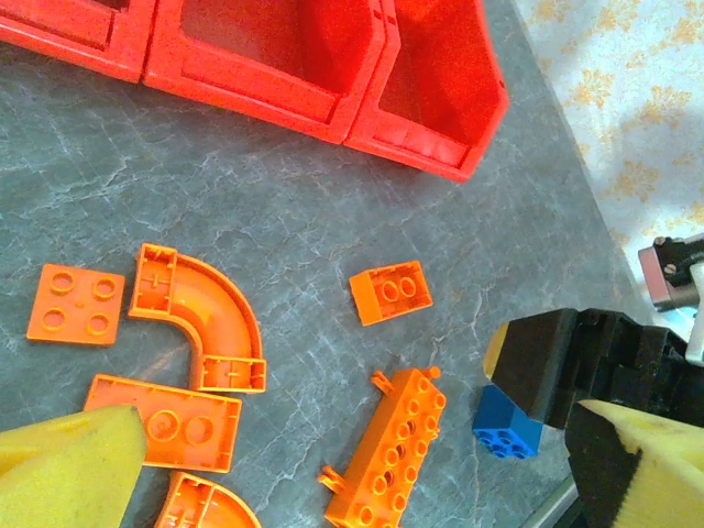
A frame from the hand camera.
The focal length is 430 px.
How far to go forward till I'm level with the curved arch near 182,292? 10.8cm.
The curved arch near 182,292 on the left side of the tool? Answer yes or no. Yes.
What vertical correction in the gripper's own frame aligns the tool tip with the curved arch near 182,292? 2.9cm down.
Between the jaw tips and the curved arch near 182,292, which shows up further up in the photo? The curved arch near 182,292.
